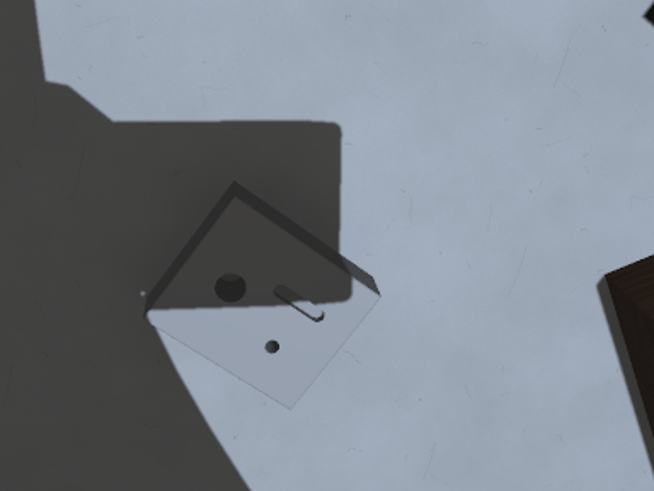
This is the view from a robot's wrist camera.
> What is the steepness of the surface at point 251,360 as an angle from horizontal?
0 deg
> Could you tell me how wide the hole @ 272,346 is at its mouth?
5 millimetres
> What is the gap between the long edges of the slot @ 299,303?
5 millimetres
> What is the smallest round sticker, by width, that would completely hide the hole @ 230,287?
11 millimetres
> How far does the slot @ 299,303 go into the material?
4 millimetres
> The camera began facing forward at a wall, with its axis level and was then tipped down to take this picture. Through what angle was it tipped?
71 deg
